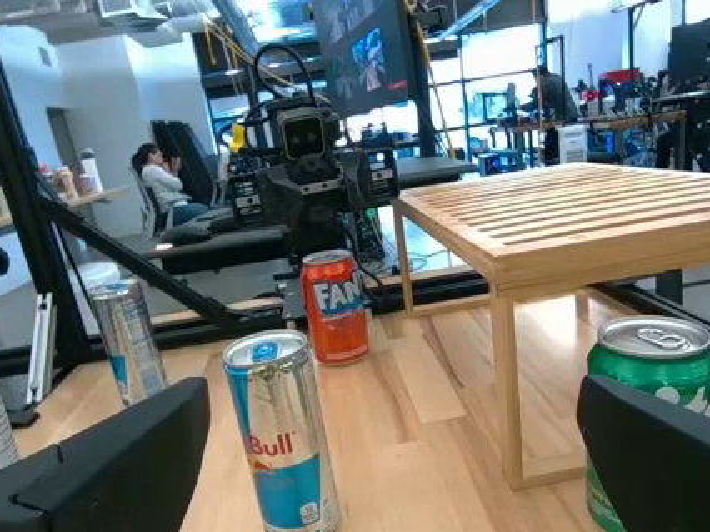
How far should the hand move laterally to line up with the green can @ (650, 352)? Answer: 14.1 centimetres right.
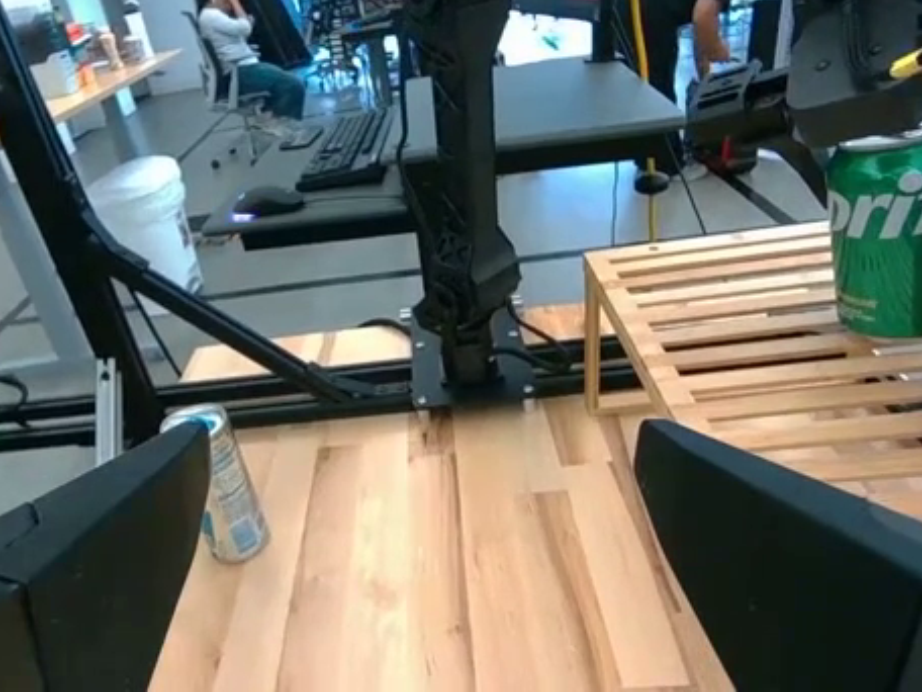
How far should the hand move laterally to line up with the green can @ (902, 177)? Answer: 26.5 centimetres right.
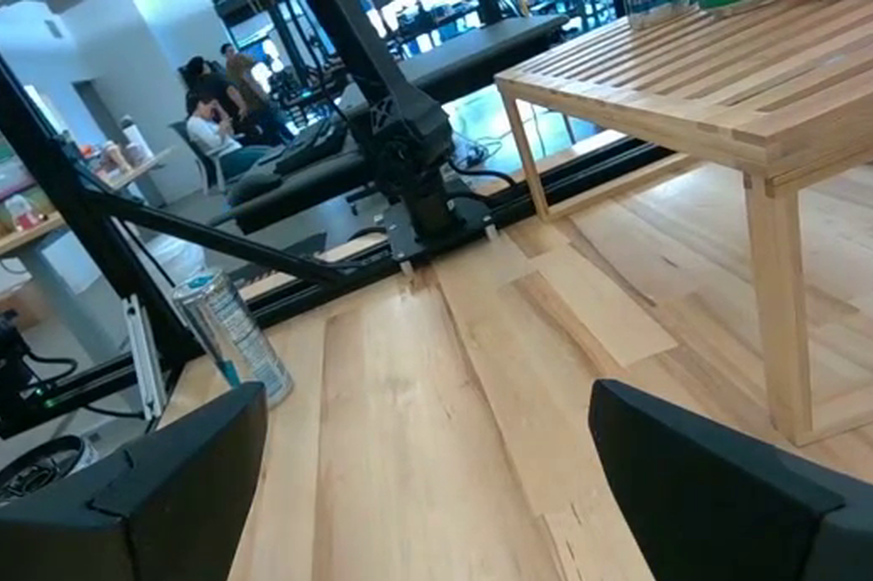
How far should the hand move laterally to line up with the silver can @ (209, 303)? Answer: 15.7 centimetres left.
